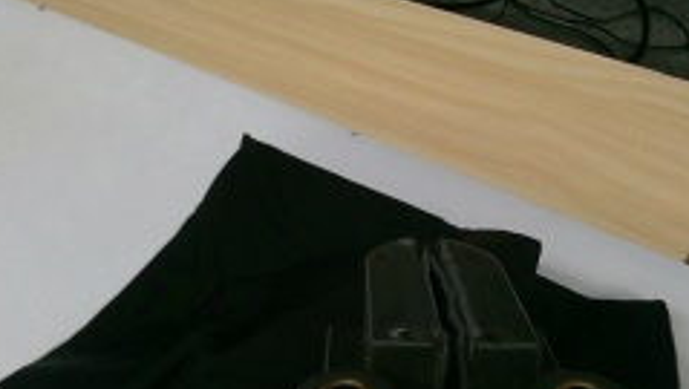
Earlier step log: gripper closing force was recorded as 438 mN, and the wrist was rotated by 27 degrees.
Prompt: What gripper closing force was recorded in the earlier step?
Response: 438 mN

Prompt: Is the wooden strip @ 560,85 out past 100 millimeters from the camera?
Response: Yes

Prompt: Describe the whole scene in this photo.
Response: A piece of black fabric lies on a white surface, with a robot gripper's two dark jaws over it at the bottom of the view. A light wood-grain strip runs diagonally across the top. Beyond it, in the top right corner, dark cables lie on a dark background.

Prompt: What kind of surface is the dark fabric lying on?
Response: It is lying on a plain white, flat surface.

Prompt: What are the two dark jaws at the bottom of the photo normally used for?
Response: Gripping and picking up objects

